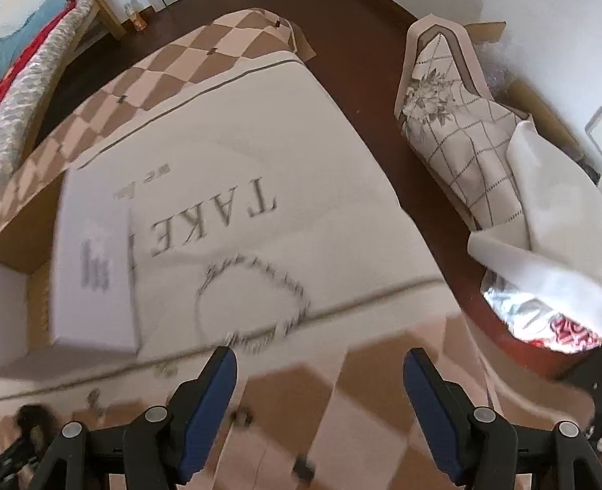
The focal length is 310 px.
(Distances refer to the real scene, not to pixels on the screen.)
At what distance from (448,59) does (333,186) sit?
1.524ft

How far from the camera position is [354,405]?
0.149 m

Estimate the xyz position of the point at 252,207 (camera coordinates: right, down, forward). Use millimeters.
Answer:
(-32, -25, 203)

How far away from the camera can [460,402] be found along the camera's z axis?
7.0 cm

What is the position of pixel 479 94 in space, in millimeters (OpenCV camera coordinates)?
(362, -324, 515)

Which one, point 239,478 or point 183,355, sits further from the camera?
point 183,355

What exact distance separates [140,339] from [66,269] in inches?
2.91

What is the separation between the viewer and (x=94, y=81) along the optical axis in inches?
50.52

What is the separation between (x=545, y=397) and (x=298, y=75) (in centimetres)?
34.2

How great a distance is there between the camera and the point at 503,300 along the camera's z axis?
47.5 cm

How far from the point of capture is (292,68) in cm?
24.8

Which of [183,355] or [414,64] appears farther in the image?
[414,64]

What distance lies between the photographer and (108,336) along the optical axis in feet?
0.525

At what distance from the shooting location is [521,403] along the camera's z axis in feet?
0.571

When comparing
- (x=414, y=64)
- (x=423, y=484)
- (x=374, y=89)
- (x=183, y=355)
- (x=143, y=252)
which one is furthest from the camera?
(x=374, y=89)

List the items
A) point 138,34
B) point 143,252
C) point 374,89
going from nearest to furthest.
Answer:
1. point 143,252
2. point 374,89
3. point 138,34

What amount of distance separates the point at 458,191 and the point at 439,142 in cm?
9.0

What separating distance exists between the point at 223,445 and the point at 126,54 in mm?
1907

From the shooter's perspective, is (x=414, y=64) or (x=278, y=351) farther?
(x=414, y=64)

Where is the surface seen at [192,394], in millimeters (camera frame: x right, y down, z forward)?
(-31, 41, 76)

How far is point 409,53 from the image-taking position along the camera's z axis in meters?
0.451

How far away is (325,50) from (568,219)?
908mm

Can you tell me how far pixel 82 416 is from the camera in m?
0.179
